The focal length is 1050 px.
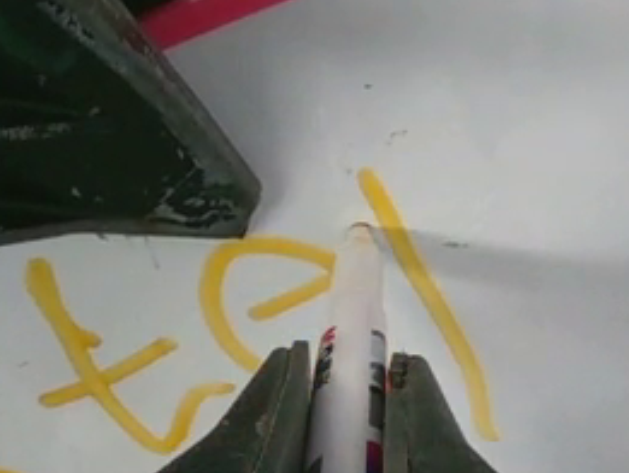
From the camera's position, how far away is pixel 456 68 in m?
0.171

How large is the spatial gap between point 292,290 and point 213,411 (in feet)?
0.105

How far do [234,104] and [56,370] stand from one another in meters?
0.065

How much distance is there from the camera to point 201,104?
0.162m

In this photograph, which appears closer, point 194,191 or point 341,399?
point 341,399

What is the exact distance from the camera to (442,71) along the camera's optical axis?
0.561 feet

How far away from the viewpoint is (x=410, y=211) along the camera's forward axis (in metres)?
0.185

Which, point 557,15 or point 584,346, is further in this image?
point 584,346

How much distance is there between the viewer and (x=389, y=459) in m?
0.098

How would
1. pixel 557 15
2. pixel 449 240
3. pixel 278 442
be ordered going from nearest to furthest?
pixel 278 442
pixel 557 15
pixel 449 240

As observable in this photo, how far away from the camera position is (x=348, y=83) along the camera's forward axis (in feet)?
0.564

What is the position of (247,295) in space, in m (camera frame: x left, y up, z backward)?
(0.012, -0.011, -0.194)

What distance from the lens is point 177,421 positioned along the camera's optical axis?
0.685ft

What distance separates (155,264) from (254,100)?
0.037m

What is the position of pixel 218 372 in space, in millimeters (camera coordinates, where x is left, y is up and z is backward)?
(18, -26, -203)

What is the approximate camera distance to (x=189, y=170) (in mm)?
165

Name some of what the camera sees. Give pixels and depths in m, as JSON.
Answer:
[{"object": "white marker", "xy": [338, 394], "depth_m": 0.118}]

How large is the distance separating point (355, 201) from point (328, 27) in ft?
0.105
